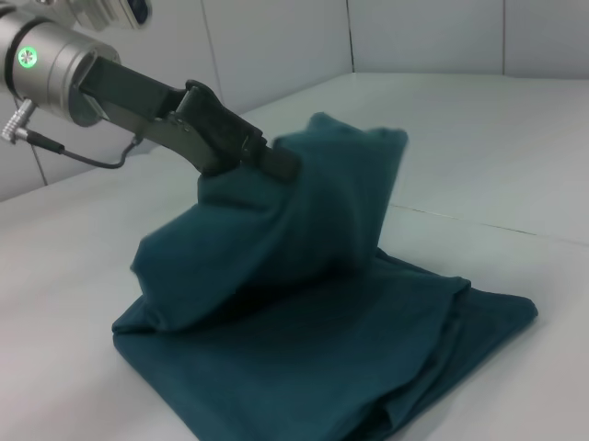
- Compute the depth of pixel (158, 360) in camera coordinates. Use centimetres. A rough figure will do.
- 45 centimeters
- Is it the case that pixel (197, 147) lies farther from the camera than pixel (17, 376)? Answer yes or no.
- no
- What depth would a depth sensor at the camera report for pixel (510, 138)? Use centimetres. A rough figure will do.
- 80 centimeters
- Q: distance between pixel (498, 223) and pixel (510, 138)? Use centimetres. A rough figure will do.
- 27 centimeters
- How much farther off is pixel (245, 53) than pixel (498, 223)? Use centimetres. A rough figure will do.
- 59 centimeters
